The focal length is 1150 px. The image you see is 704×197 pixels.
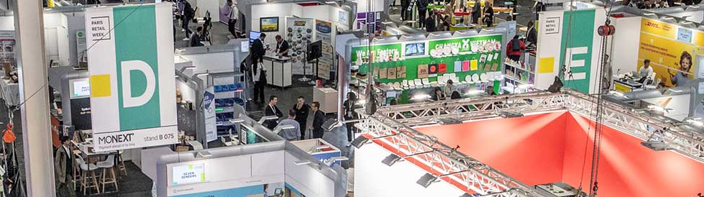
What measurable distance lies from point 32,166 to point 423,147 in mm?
4708

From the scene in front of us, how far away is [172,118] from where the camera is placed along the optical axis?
11473mm

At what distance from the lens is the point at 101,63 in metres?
10.9

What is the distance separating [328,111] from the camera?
60.9ft

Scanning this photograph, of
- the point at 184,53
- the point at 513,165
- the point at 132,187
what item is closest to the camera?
the point at 513,165

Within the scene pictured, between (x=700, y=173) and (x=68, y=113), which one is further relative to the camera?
(x=68, y=113)

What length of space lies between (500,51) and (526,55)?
1100mm

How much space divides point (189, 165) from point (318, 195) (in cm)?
144

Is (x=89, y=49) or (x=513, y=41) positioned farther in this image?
(x=513, y=41)

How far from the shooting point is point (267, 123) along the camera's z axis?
16811 mm

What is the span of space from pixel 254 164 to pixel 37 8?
328 cm

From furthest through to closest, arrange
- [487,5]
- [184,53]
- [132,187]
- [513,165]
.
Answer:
1. [487,5]
2. [184,53]
3. [132,187]
4. [513,165]

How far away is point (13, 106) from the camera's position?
18.0 m

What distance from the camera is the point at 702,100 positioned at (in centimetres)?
1832

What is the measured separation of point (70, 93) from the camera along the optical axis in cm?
1587

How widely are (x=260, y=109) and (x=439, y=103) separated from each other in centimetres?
1027

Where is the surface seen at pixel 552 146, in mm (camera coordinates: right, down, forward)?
(1751, 419, 10108)

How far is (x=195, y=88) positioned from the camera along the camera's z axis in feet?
51.1

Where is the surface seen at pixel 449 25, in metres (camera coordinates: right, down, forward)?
(1.94, -1.45, 22.98)

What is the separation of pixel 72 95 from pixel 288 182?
463cm

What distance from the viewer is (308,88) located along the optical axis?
20.8m

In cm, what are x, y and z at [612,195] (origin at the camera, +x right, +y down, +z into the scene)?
(217, 81, 968)

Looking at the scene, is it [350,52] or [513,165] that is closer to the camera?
[513,165]
